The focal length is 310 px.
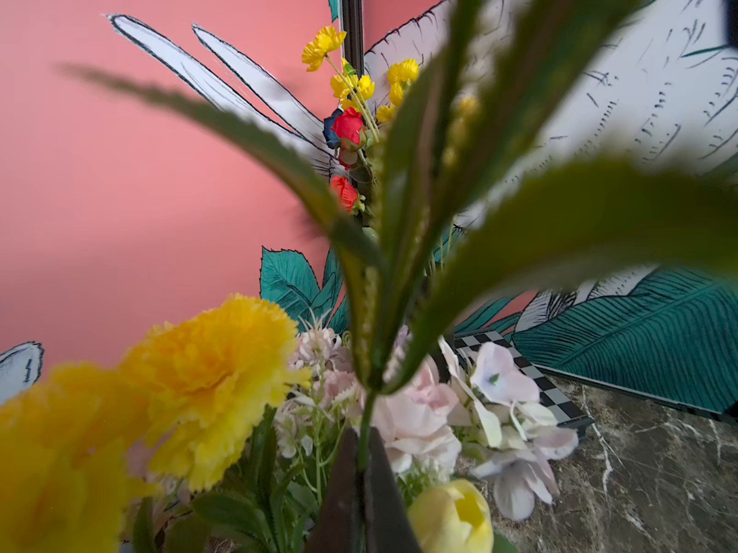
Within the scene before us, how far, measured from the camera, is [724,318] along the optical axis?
0.527m

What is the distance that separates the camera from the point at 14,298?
26.8 cm

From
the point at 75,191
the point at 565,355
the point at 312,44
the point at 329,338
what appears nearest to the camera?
the point at 329,338

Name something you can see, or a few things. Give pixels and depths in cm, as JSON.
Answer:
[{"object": "yellow tulip", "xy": [453, 517], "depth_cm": 11.6}, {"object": "green leafy stem", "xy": [365, 445], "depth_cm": 8.5}]

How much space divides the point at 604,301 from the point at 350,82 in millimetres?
587

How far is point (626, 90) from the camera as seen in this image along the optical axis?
473mm

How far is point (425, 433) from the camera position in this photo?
0.138 metres

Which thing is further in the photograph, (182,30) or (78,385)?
(182,30)

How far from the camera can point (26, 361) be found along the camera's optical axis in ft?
0.922

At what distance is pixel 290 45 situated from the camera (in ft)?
1.704

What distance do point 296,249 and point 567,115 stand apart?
1.702 feet

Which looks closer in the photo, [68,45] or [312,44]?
[68,45]

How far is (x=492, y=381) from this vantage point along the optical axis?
0.168 metres

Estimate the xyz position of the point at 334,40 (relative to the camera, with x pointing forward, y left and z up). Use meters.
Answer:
(0.432, 0.049, 0.315)

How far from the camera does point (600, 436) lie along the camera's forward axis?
498 millimetres

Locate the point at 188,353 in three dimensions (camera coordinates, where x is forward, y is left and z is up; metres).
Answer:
(0.101, 0.060, -0.024)

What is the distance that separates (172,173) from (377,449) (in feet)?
1.359

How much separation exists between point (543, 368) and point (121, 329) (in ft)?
2.418
